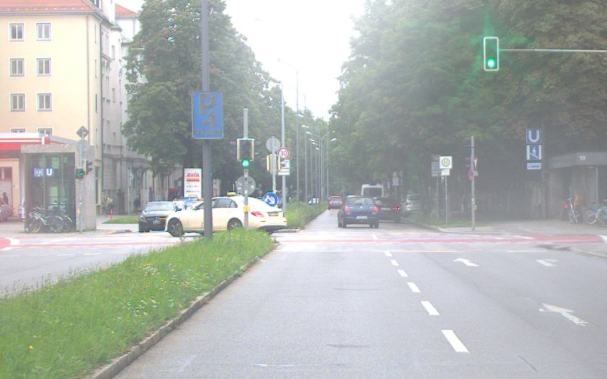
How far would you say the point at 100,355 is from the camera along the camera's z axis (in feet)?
50.3

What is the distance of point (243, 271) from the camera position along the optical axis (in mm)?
32929

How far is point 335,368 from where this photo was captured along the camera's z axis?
56.7 feet

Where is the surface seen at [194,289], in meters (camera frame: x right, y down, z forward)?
(-1.32, 1.21, 24.44)

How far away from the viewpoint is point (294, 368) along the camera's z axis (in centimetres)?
1738

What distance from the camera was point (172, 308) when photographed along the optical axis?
21269 mm

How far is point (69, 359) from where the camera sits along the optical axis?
14.1 metres

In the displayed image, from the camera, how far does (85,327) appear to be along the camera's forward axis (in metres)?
16.4

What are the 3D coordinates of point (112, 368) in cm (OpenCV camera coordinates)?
(-149, 140, 1580)

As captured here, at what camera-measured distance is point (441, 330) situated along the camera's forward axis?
22045mm

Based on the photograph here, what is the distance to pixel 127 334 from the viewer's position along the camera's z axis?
1737 cm
